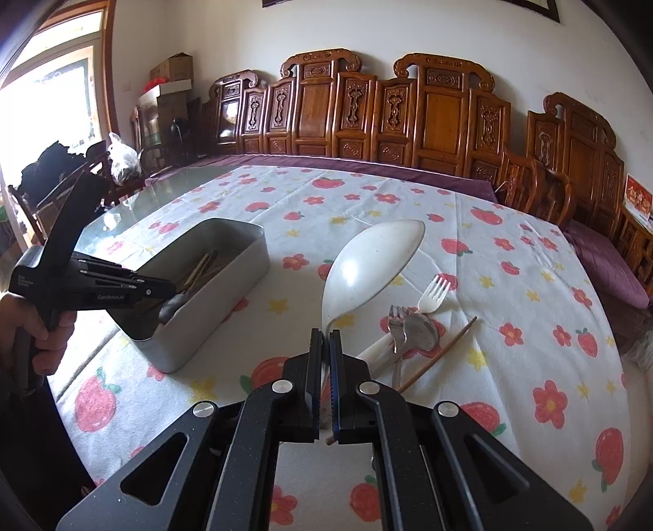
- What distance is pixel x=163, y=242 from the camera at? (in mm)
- 405 mm
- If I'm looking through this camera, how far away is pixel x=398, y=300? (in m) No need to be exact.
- 0.28 m
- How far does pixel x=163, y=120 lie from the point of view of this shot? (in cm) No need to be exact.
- 136 cm
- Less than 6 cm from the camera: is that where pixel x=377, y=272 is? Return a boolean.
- false
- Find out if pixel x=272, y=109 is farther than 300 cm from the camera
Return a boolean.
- false
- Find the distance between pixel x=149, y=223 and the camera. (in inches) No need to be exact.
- 19 in
